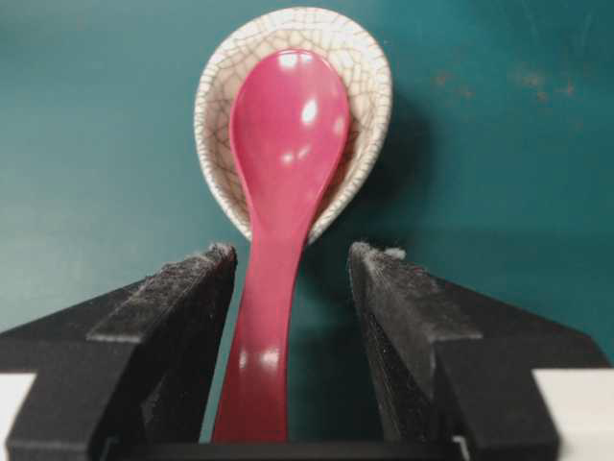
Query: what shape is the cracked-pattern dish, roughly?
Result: rounded oval
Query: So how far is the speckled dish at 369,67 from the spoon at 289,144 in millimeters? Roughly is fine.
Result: 36 mm
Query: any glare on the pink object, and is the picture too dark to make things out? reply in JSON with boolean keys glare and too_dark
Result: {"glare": true, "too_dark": false}
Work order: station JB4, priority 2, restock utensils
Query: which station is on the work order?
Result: The work order is for station JB4.
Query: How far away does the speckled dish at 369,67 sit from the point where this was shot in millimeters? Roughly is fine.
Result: 198 mm
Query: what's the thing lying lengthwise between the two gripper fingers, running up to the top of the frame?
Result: a pinkish-red spoon
